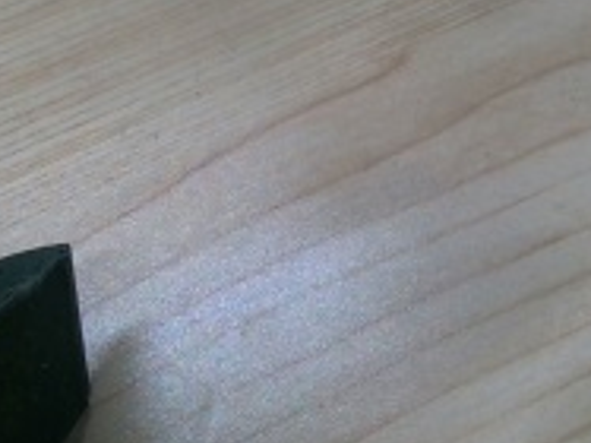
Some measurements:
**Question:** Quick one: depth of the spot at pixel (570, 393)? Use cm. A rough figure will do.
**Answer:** about 12 cm

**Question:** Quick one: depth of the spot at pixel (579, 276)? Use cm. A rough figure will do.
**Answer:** about 13 cm

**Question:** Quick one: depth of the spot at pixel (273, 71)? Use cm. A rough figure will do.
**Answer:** about 16 cm

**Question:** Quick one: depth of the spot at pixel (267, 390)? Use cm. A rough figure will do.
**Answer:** about 13 cm

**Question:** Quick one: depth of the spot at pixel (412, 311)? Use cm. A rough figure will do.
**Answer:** about 13 cm

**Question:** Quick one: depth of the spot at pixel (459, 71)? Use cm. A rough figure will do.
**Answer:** about 16 cm

